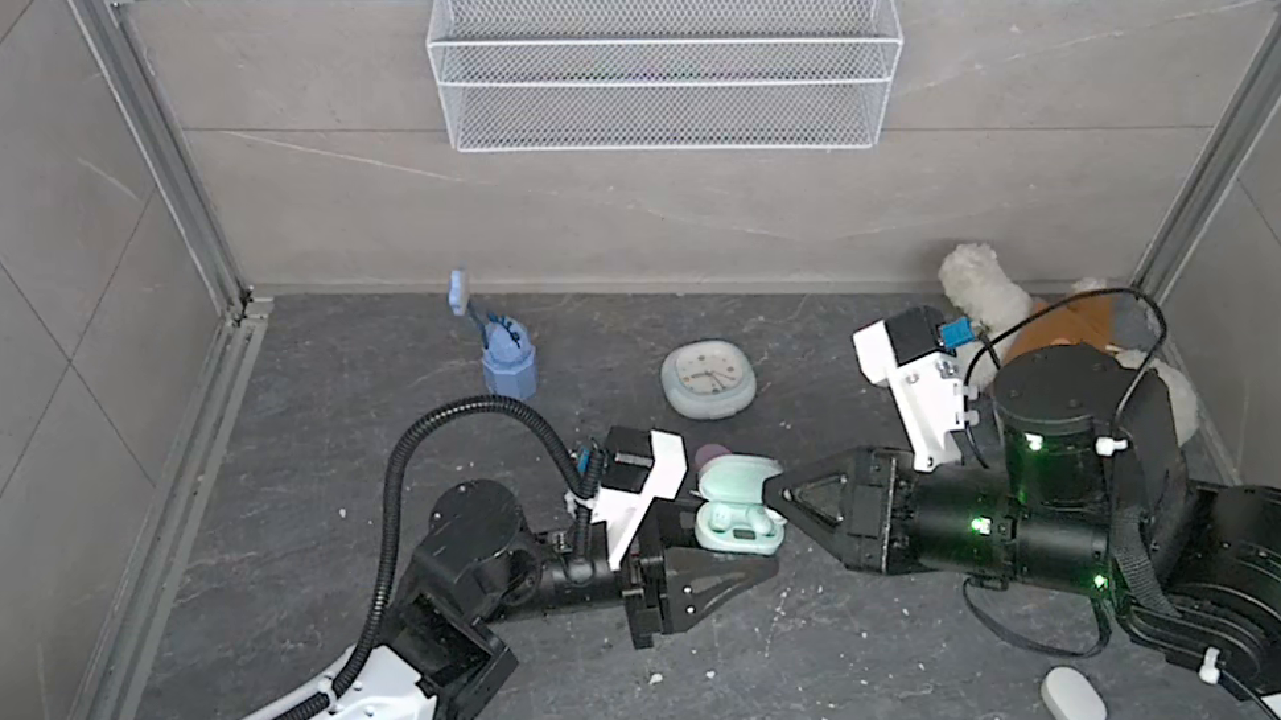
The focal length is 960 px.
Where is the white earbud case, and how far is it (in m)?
(1082, 710), 0.852 m
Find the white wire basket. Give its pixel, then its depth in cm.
(519, 82), 95.5 cm
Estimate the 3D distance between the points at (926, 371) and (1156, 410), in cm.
14.1
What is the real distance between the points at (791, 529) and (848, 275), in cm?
38.8
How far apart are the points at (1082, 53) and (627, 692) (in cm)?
80.2
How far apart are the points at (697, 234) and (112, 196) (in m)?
0.652
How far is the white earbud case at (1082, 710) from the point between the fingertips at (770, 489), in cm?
46.3
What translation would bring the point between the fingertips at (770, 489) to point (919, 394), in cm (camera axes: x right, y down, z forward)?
7.7, -6.0, -5.4
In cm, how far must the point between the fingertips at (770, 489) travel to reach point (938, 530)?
12.0
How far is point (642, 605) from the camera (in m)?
0.601
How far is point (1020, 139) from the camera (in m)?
1.078
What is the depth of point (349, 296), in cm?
122.4
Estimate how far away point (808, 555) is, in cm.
99.6
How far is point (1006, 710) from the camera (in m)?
0.891
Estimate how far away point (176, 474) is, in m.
1.118
